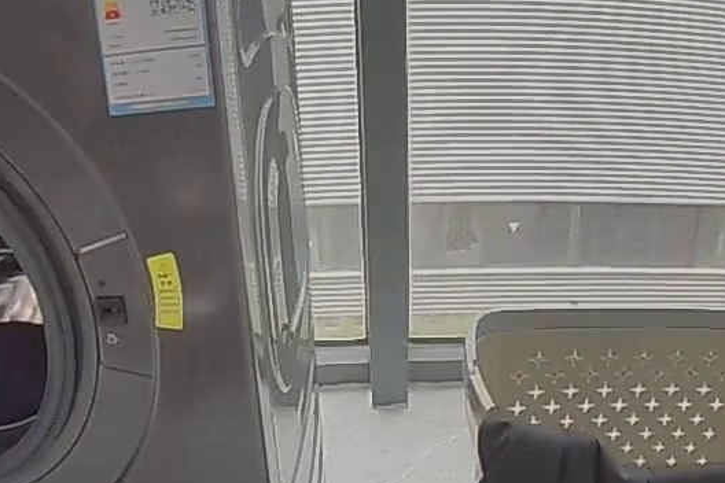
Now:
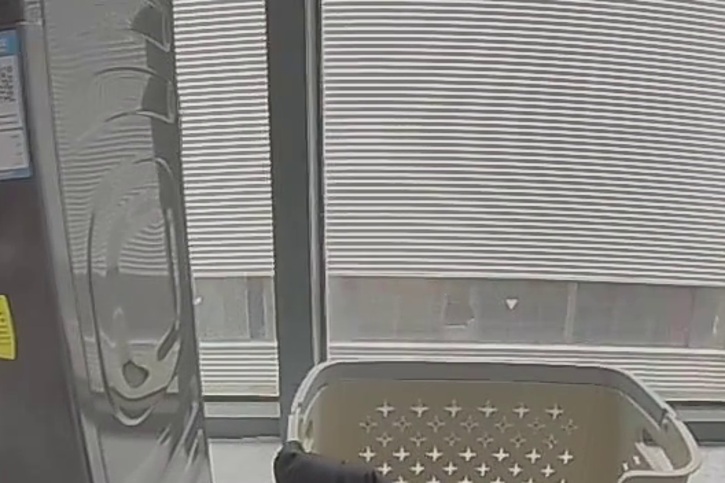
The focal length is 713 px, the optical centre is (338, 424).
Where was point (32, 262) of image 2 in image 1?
[212, 208]
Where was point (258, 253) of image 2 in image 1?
[339, 187]
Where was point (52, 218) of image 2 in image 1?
[234, 153]
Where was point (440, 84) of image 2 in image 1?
[531, 3]
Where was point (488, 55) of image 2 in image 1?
out of view
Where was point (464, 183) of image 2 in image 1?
[556, 108]
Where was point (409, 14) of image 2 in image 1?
out of view
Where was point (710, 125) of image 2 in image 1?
out of view
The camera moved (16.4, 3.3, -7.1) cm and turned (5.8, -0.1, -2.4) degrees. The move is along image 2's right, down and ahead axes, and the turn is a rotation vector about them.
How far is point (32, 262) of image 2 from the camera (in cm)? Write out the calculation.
Match in image 1: (212, 208)
Lens distortion: too large to triangulate
Depth ≈ 52.3 cm
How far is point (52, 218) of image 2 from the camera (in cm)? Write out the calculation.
Match in image 1: (234, 153)
Lens distortion: too large to triangulate
Depth ≈ 51.5 cm
